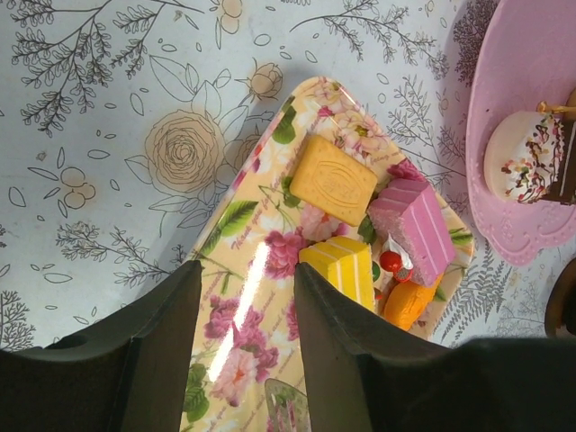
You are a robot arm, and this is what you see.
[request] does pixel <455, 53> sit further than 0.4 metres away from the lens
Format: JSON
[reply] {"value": false}
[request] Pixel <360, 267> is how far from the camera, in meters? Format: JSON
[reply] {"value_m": 0.22}
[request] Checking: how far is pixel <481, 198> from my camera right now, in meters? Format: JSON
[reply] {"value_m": 0.32}
